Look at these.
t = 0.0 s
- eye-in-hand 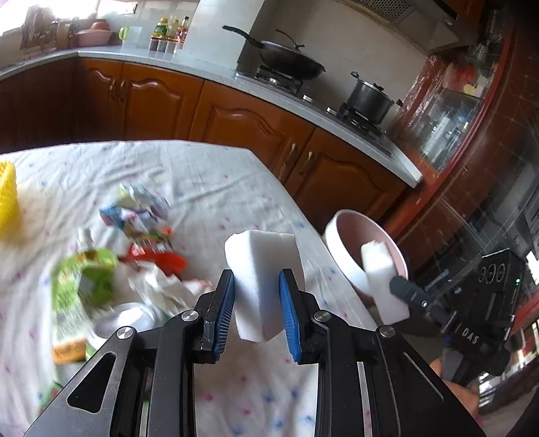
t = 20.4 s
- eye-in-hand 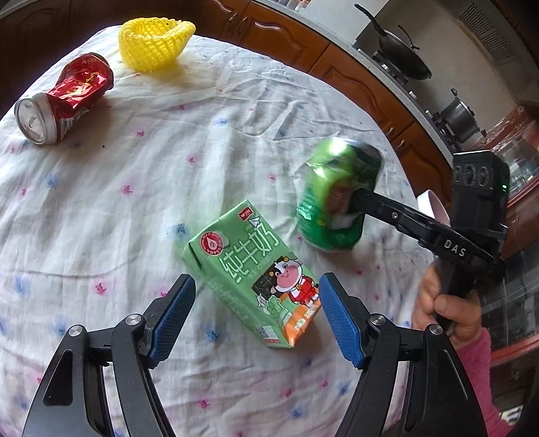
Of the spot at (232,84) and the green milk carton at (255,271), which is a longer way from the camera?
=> The spot at (232,84) is the farther one.
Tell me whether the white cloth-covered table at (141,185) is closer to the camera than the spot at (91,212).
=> No
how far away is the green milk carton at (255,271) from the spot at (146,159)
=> Roughly 0.12 m in a straight line.
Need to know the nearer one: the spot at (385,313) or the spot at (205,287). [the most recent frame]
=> The closer one is the spot at (205,287).
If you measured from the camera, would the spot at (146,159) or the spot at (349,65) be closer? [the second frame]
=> The closer one is the spot at (146,159).
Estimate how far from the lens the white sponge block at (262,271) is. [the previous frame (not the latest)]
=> Estimated at 0.11 m.
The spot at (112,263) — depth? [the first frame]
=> Approximately 0.17 m.
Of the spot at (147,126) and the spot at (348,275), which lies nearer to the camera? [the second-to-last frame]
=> The spot at (348,275) is nearer.
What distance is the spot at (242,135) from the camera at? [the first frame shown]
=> Approximately 0.80 m.
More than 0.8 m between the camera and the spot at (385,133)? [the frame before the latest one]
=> Yes
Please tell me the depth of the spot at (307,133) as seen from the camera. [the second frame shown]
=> I'd estimate 0.27 m.
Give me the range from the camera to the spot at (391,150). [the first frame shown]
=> 1.00 m.
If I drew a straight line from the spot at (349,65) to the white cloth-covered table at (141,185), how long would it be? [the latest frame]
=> Around 0.89 m.
